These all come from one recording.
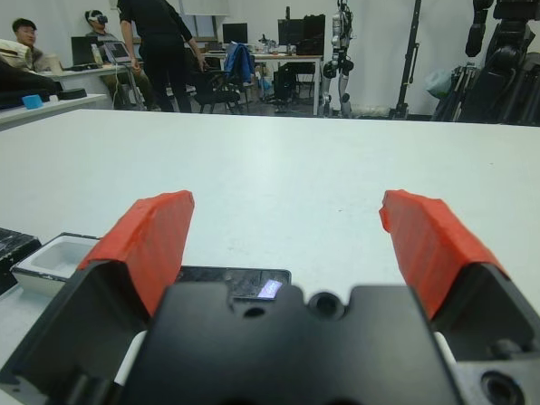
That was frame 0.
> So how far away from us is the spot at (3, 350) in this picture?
Approximately 162 mm.
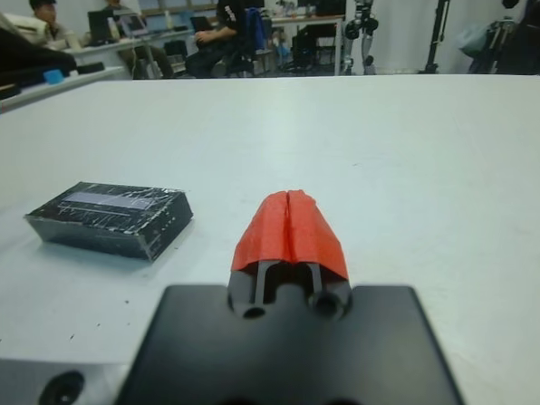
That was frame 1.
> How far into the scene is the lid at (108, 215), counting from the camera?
Approximately 204 mm.
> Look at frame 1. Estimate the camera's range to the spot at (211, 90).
Approximately 614 mm.
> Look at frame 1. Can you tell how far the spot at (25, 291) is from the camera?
Approximately 179 mm.
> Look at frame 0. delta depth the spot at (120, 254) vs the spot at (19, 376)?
Approximately 25 mm.
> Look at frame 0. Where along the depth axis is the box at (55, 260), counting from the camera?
Approximately 219 mm.
